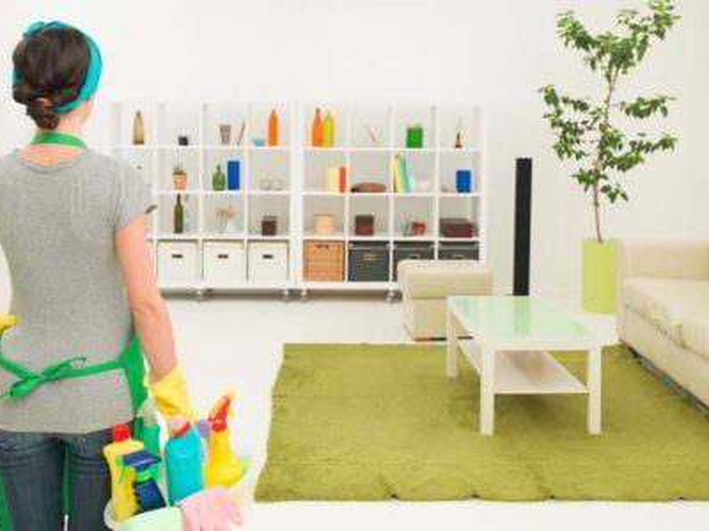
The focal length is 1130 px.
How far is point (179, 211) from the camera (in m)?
8.953
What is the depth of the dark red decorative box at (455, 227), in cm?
890.6
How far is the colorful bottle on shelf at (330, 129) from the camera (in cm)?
893.8
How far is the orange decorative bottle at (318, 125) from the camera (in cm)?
892.2
